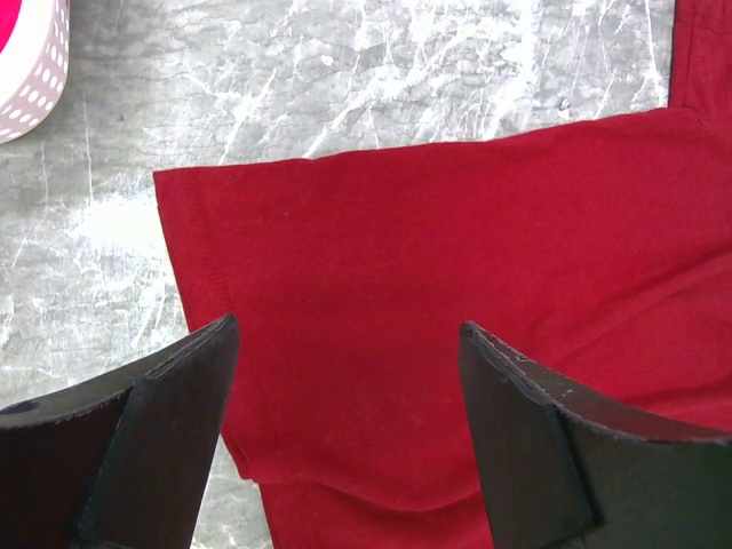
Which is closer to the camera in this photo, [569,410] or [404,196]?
[569,410]

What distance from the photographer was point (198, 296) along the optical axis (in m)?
0.266

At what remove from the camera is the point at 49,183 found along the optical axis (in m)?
0.247

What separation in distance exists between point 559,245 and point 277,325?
0.680 feet

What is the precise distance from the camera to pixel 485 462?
0.116 meters

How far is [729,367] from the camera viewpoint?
0.365 metres

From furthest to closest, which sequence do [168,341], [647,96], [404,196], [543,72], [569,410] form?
[647,96] > [543,72] > [404,196] > [168,341] > [569,410]

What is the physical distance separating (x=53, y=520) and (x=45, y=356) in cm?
22.5

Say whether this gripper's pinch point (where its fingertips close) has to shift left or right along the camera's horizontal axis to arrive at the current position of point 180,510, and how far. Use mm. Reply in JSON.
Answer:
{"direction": "left", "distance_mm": 38}

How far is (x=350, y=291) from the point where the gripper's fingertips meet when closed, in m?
0.138

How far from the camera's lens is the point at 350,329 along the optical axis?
288 millimetres

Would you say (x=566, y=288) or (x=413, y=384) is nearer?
(x=413, y=384)

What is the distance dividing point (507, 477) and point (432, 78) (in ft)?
0.887

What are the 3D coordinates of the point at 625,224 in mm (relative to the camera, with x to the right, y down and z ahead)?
(197, -40, 336)

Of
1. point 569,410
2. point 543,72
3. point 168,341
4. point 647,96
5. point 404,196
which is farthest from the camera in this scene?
point 647,96

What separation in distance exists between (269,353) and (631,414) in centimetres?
22.7

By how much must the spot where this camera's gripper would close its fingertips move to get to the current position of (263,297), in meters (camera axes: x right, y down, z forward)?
(-0.056, -0.005, 0.125)

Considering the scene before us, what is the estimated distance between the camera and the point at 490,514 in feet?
0.368

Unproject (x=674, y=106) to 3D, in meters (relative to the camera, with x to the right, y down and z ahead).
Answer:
(0.244, -0.134, 0.349)

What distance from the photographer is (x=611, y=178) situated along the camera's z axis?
0.332 metres

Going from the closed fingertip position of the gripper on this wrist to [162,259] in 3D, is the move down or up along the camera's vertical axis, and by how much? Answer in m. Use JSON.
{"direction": "up", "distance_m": 0.028}

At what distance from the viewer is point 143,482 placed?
88mm

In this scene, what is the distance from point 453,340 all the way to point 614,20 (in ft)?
0.894

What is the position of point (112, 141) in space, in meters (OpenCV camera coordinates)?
(-0.144, -0.078, 0.254)

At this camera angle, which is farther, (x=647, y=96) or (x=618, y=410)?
(x=647, y=96)

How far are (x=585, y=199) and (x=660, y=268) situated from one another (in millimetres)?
86

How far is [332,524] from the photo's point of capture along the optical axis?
282 mm
